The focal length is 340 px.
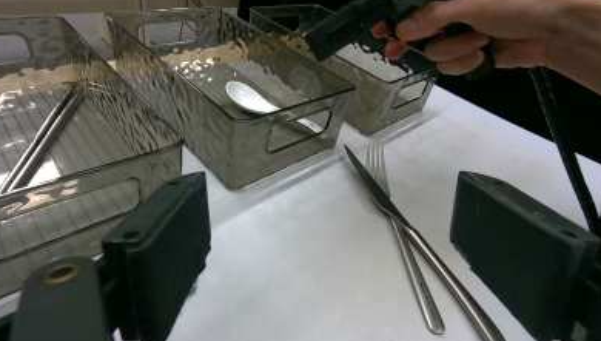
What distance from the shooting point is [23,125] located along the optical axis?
0.320 m

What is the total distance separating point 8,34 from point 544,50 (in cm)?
48.6

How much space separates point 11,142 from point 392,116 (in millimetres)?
410

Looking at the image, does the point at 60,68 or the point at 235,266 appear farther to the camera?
the point at 60,68

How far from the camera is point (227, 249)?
0.260 meters

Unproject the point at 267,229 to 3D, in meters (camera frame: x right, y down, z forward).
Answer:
(-0.028, 0.049, 0.282)

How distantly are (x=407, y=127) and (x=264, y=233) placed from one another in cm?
28.4

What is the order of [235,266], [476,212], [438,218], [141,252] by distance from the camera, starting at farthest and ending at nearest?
[438,218] → [235,266] → [476,212] → [141,252]

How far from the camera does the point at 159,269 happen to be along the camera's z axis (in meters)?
0.070

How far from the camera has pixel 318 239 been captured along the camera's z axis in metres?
0.284

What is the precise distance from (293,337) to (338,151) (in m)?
0.219

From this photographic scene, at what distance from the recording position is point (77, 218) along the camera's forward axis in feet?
0.827

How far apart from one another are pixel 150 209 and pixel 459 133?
0.492m

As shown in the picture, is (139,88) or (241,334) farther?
(139,88)

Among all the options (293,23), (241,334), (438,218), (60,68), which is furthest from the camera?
(293,23)

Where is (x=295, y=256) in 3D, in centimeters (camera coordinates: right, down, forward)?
(-0.4, 6.9, 26.7)

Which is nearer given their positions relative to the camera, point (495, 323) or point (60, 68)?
point (495, 323)

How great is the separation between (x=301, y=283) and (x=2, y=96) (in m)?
0.362

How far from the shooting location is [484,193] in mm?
83

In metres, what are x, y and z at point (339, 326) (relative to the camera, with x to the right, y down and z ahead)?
(0.027, 0.107, 0.230)

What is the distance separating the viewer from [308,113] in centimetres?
31.3

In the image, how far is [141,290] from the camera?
67mm

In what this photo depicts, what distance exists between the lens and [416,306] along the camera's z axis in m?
0.253
